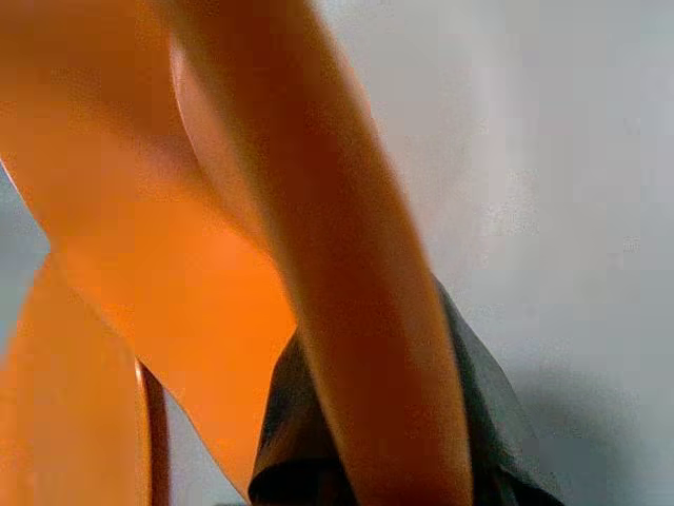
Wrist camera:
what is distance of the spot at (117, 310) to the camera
About 140 millimetres

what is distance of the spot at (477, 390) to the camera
About 62 millimetres

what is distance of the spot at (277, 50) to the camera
About 105 millimetres

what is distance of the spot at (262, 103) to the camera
About 98 millimetres

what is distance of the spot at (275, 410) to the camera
About 66 millimetres

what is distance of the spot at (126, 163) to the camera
About 140 millimetres

